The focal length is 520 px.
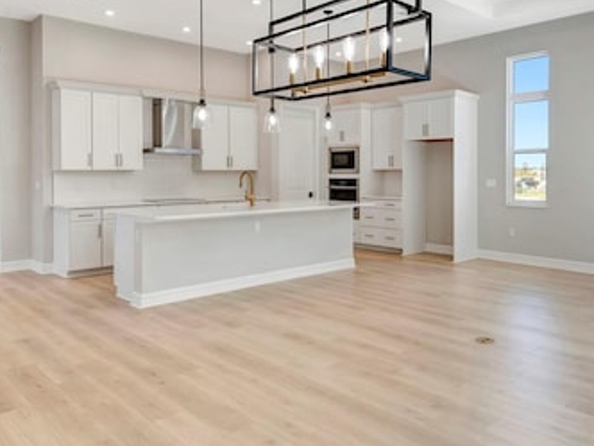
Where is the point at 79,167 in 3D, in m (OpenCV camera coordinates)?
(-2.68, -0.73, 6.75)

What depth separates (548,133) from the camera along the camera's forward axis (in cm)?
653

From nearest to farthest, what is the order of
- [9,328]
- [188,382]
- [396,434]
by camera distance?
[396,434], [188,382], [9,328]

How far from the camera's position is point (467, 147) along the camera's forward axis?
7216 millimetres

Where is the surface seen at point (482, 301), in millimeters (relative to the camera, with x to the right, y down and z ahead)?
(1811, 748, 4958)

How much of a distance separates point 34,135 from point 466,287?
5.71 m

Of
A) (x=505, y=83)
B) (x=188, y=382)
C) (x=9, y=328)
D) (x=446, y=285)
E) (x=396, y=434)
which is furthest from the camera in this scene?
(x=505, y=83)

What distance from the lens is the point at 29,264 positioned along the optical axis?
726 centimetres

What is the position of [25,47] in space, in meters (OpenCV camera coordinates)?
(-3.52, -2.34, 7.01)

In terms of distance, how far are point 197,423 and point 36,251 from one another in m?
5.24

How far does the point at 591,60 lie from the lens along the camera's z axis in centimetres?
598

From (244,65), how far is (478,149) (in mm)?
4106

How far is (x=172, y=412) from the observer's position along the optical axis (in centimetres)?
291

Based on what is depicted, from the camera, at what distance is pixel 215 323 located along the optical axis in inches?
178

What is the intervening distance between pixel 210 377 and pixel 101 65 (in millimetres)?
5293

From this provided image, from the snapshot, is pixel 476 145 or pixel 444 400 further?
pixel 476 145

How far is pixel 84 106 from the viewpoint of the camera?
6.70 m

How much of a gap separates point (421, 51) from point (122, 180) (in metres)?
4.96

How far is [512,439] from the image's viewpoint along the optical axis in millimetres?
2446

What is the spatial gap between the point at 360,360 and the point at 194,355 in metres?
1.15

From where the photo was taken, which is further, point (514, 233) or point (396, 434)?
point (514, 233)

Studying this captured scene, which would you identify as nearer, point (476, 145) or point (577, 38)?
point (577, 38)

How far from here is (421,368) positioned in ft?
11.0
